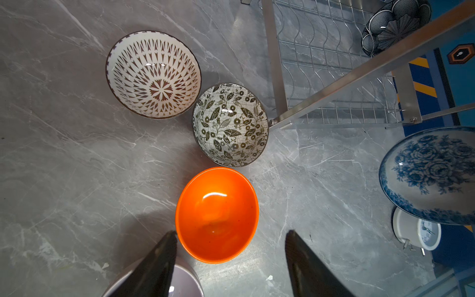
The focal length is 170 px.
<question>If this photo were printed and then turned round through a half circle, which side would the lattice-patterned bowl seen at (152,67) be on, right or left?</question>
<answer>Right.</answer>
<question>A puck slides from the lattice-patterned bowl seen at (152,67) horizontally toward the right border of the image. Will it go over the image's central vertical line?</question>
<answer>Yes.</answer>
